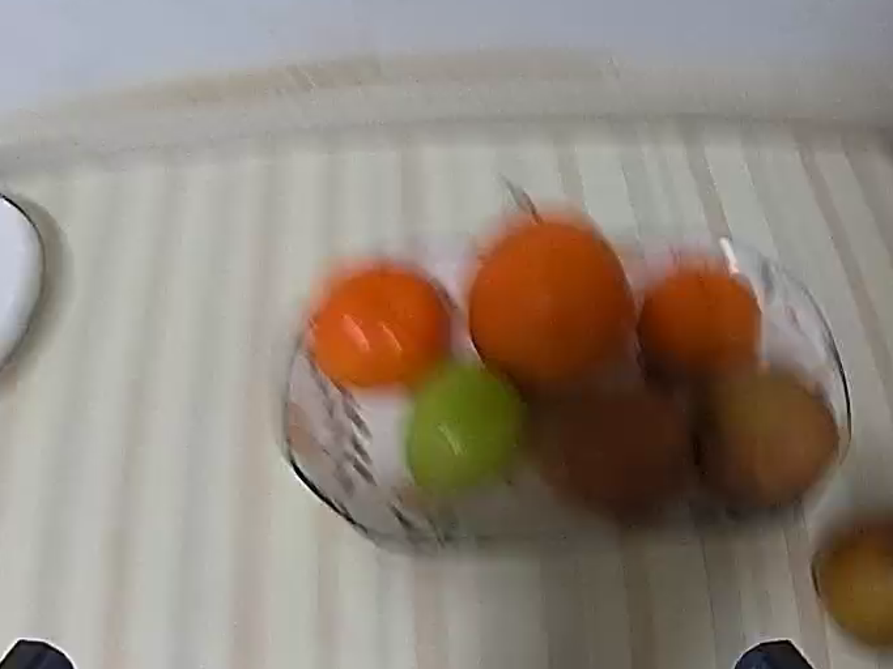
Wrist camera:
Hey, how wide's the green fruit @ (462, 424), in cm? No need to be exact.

Around 5 centimetres, I'd say.

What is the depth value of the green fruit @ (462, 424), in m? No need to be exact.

It's about 0.33 metres away.

